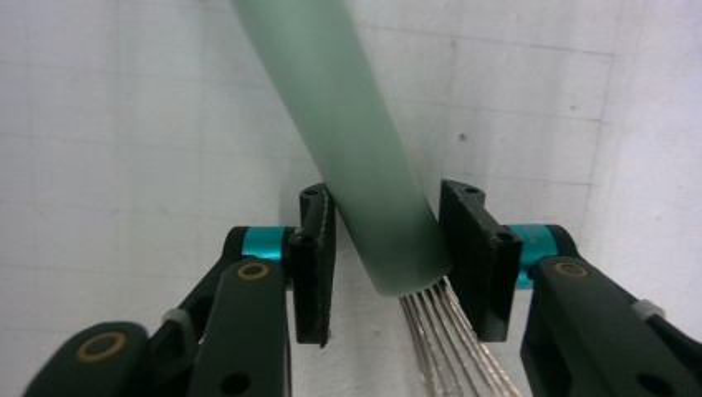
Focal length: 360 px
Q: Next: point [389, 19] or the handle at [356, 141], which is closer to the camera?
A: The handle at [356, 141]
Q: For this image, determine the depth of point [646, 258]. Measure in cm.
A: 11.8 centimeters
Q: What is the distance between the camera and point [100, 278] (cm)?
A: 10.9 centimeters
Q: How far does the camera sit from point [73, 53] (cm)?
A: 10.0 centimeters
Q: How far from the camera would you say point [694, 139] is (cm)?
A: 11.3 centimeters
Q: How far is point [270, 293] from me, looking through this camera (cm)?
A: 5.9 centimeters
